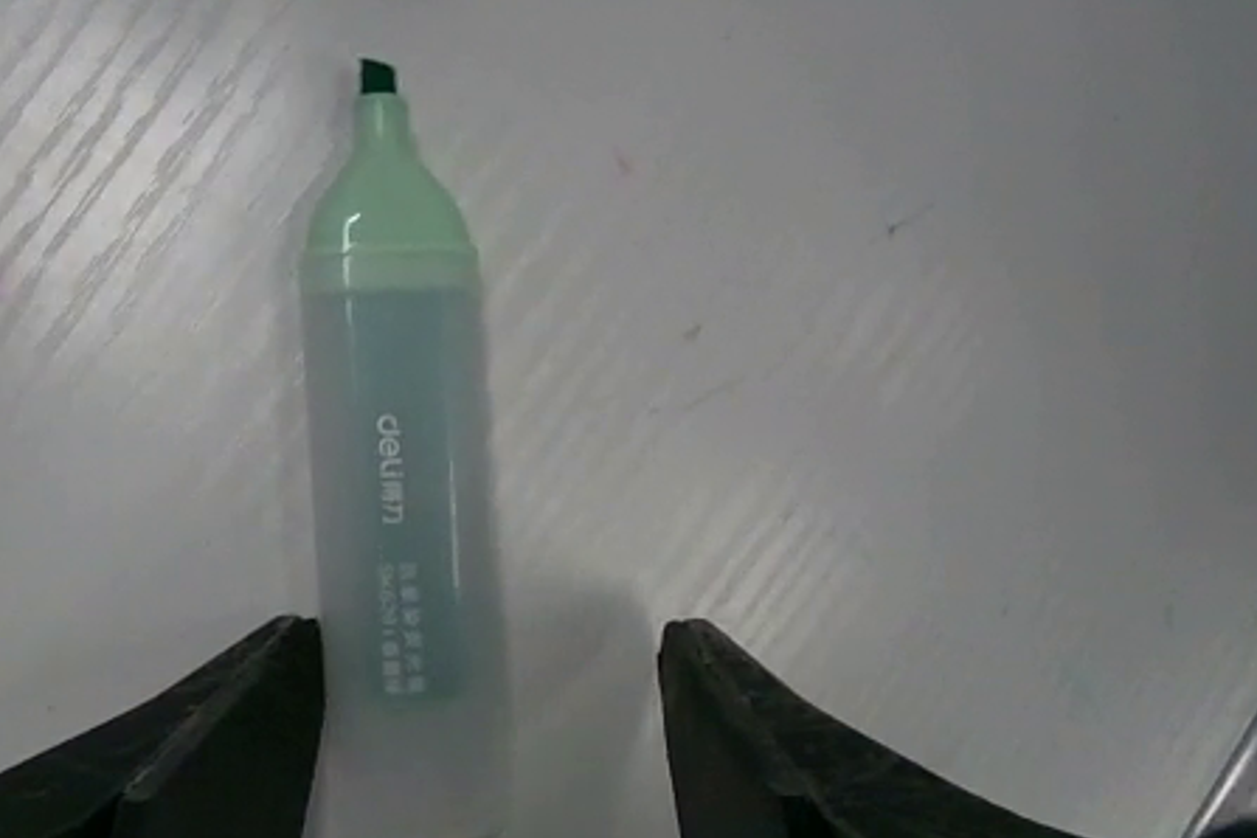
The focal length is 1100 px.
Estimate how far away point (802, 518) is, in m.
0.163
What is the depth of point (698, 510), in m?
0.160
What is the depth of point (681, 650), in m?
0.139
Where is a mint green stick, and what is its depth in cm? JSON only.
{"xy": [400, 476], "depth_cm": 14.3}
